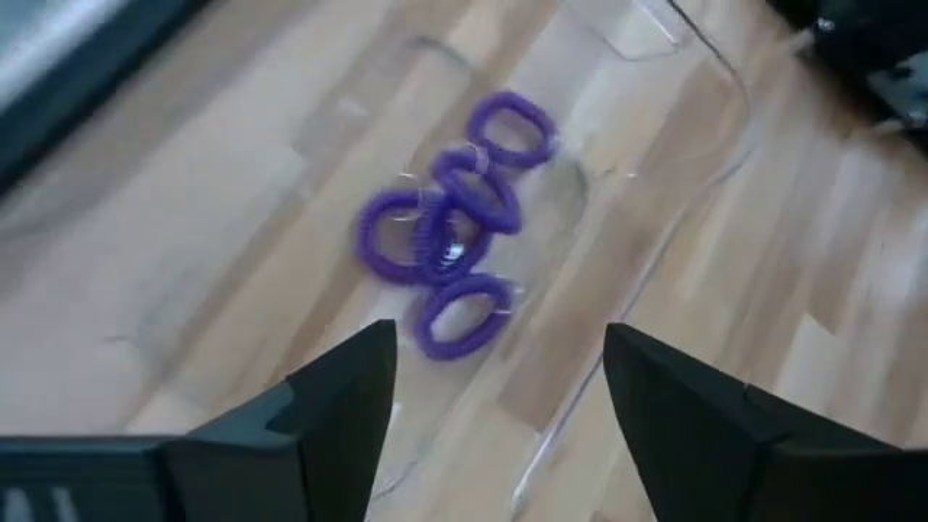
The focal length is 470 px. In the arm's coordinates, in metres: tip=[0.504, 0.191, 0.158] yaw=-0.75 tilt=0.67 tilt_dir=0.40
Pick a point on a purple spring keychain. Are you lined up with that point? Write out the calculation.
Purple spring keychain: pixel (442, 350)
Spot straight below the gripper: (402, 369)
Error right in the image ≈ 0.020 m
Error up in the image ≈ 0.011 m
Image right, in the arm's axes = (cos(yaw), sin(yaw)) = (cos(-0.75), sin(-0.75)) = (0.732, -0.682)
Image up, in the arm's axes = (-sin(yaw), cos(yaw)) = (0.682, 0.732)
Move = error right × image right + error up × image up = 0.020 × (0.732, -0.682) + 0.011 × (0.682, 0.732) = (0.022, -0.006) m
Goal = tip + move = (0.504, 0.191) + (0.022, -0.006) = (0.526, 0.185) m
Length of the move = √(0.022² + (-0.006)²) = 0.023 m
Lined up (within 0.02 m)? 0.023 ≥ 0.02, so no
